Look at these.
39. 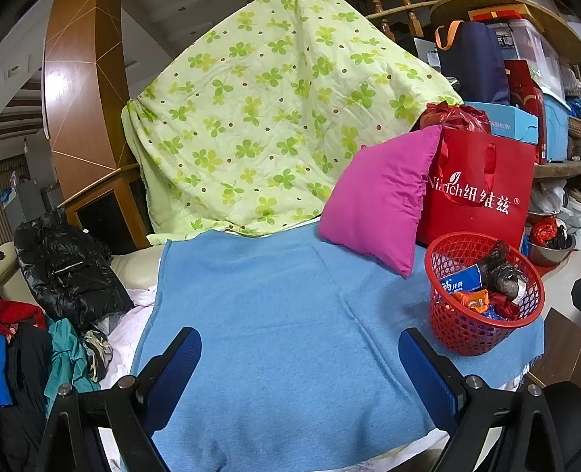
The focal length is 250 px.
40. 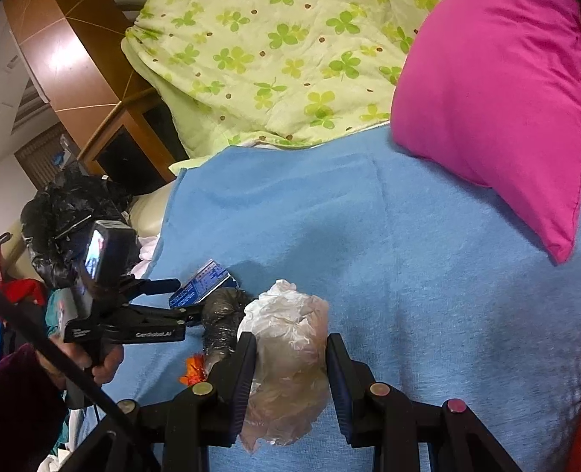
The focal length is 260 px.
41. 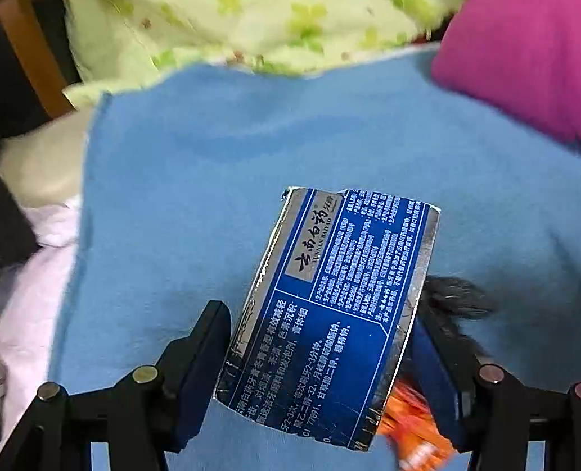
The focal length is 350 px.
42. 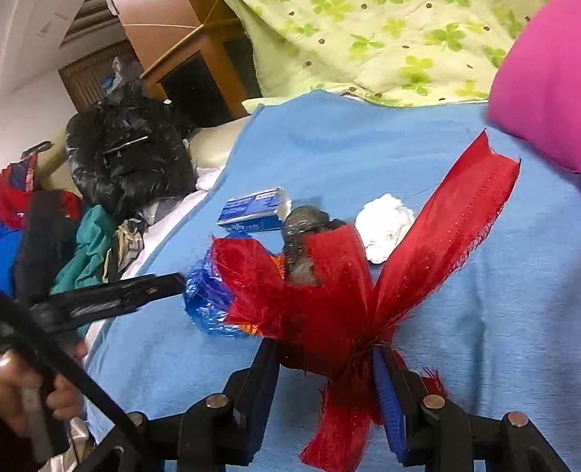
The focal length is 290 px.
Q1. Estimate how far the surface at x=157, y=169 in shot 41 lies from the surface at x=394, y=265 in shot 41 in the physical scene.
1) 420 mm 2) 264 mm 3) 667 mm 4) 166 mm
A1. 1

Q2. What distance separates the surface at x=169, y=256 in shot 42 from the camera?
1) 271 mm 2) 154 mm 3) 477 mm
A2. 3

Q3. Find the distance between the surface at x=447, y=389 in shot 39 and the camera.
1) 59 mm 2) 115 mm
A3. 1

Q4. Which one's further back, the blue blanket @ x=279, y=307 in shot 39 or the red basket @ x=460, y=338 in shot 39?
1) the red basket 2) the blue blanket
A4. 2

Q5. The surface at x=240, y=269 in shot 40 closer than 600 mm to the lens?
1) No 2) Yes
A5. 2

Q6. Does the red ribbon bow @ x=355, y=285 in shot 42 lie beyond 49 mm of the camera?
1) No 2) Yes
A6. 2

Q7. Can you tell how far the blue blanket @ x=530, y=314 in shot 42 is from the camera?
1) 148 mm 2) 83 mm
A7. 1

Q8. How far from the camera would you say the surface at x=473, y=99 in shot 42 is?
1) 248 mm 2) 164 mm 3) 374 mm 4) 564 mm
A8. 4

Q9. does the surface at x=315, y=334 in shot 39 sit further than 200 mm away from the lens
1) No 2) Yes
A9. 2

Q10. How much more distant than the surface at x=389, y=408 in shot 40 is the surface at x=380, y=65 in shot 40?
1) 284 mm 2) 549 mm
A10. 2

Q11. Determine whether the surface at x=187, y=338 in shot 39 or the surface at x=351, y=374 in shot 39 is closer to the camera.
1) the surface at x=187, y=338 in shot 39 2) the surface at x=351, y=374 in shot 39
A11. 1

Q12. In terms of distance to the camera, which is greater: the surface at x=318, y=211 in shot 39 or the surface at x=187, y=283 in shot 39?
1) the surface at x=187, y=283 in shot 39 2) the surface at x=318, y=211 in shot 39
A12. 2

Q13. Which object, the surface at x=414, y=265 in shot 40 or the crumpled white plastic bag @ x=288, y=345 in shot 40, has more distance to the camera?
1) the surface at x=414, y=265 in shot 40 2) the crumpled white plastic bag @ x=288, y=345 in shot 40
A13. 1

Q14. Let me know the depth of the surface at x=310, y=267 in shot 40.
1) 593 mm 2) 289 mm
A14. 2

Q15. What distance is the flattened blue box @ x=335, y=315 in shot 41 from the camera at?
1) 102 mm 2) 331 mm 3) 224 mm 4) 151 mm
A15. 1

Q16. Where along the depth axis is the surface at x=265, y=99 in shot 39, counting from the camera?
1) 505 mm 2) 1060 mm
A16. 2

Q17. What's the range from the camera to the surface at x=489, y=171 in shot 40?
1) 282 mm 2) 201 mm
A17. 2

